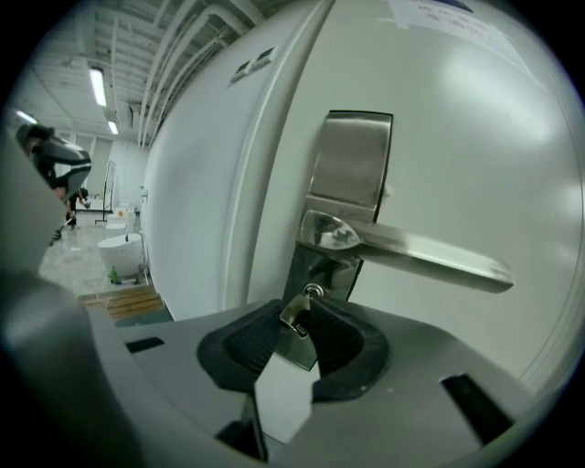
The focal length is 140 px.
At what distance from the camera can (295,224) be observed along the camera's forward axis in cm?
14.5

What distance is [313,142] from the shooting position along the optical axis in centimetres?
13.4

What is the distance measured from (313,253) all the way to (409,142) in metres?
0.143

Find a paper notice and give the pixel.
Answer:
(430, 8)

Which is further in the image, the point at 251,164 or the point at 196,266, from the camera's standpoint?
the point at 196,266

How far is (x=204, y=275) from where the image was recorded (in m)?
0.332

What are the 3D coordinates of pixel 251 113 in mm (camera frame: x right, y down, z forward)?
(-89, -248, 234)

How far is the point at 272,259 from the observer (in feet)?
0.526

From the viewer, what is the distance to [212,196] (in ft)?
0.994

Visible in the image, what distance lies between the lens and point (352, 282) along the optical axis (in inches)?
4.63

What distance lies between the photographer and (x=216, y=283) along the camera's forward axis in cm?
29.4

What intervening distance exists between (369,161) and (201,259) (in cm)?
42.2

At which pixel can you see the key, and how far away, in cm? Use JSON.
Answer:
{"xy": [295, 325], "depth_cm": 9.8}

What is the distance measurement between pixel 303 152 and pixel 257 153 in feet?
0.325

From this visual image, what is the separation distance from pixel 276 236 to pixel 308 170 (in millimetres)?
81

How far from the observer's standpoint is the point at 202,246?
1.092 feet

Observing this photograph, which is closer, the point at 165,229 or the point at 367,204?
the point at 367,204

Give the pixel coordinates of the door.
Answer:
(474, 137)

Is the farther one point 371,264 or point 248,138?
point 248,138

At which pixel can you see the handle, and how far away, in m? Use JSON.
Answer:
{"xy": [412, 252], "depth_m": 0.098}

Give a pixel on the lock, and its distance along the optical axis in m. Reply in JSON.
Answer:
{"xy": [314, 290], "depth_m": 0.133}

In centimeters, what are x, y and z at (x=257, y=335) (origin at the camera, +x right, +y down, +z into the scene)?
(-2.2, 6.5, 7.1)
